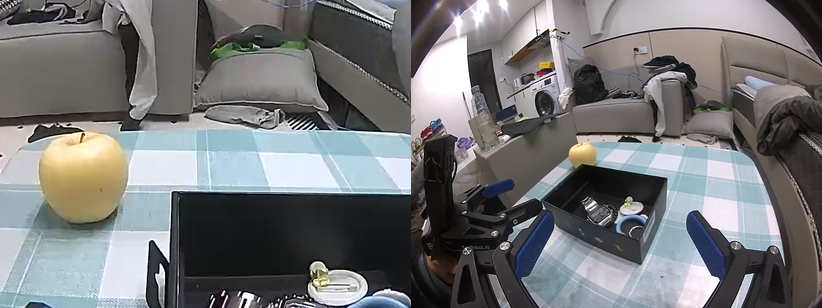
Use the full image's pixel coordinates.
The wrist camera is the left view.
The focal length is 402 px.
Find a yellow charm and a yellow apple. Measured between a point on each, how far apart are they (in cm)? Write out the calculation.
Yellow charm: at (320, 277), depth ≈ 27.6 cm
Yellow apple: at (84, 177), depth ≈ 28.8 cm
Offset in the image plane ≈ 18.8 cm
Depth offset = 28.8 - 27.6 = 1.2 cm
Distance = √(offset in the image plane² + depth offset²) = √(18.8² + 1.2²) = 18.8 cm
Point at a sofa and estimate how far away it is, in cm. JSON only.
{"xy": [73, 59], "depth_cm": 118.2}
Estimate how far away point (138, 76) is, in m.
1.218
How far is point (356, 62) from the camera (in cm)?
134.0
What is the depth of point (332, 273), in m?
0.282
